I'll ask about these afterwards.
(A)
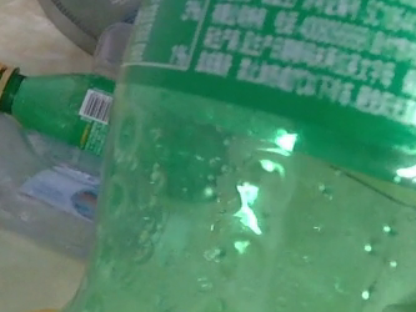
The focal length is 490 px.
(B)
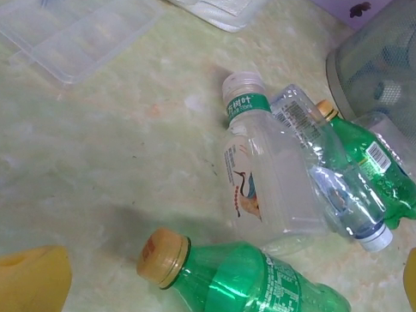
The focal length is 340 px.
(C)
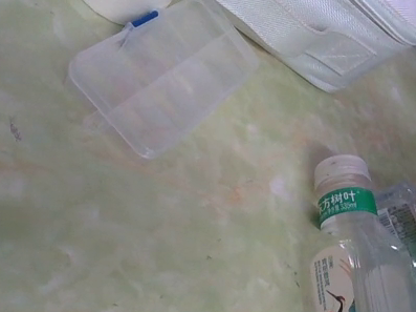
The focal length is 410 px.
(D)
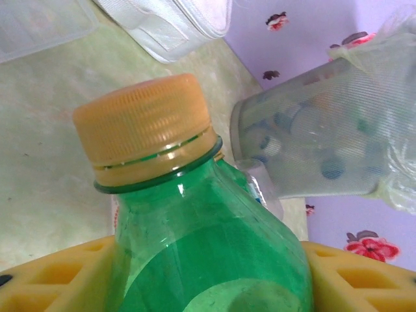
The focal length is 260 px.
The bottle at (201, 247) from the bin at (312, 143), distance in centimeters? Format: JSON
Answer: {"value_cm": 34.8}
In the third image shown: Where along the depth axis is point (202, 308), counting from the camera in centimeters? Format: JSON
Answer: {"value_cm": 22.0}
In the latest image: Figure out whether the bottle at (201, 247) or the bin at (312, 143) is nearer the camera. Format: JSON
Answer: {"value": "bottle"}
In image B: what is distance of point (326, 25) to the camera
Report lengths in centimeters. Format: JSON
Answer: {"value_cm": 55.6}
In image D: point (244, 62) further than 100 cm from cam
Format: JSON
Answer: {"value": false}
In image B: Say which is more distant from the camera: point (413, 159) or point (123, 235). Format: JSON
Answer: {"value": "point (413, 159)"}
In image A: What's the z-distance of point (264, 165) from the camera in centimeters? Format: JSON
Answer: {"value_cm": 5.7}
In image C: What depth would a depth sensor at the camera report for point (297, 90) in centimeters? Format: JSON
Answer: {"value_cm": 35.1}
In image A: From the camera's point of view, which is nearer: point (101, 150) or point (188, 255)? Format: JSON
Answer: {"value": "point (188, 255)"}
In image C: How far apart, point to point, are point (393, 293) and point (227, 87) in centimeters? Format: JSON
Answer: {"value_cm": 16.8}
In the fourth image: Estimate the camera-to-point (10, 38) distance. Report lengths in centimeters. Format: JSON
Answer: {"value_cm": 19.4}
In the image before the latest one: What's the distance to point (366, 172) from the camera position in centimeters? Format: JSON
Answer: {"value_cm": 29.3}
